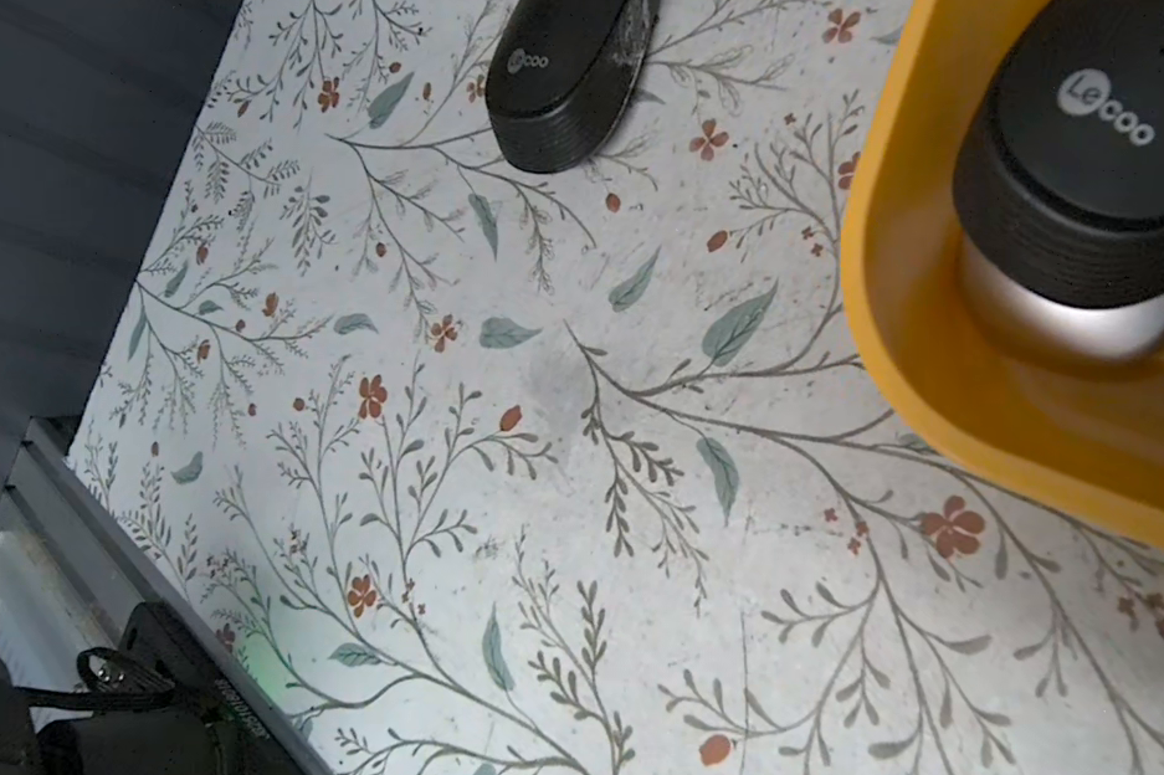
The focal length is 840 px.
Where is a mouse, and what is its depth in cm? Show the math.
Pixel: (574, 45)
Endpoints: (513, 11), (644, 68)
Apparent size = √((644 - 513)² + (68 - 11)²) = 143 px
Actual size ≈ 5.6 cm
Distance from the camera = focal length · actual size / apparent size = 840 · 5.6 / 143 = 32.9 cm
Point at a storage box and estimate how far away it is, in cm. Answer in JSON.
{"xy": [903, 167], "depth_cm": 19.2}
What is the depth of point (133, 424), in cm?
46.9
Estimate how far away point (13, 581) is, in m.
0.508
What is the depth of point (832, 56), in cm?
27.6
